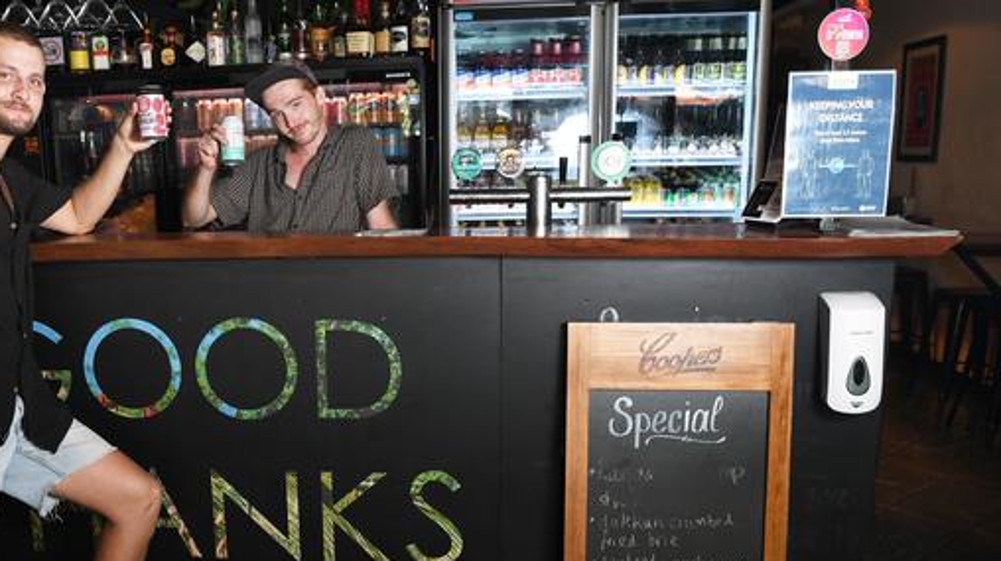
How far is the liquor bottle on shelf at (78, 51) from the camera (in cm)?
522.7
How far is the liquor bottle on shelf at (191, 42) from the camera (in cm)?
523.0
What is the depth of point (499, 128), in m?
5.184
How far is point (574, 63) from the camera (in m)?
5.035
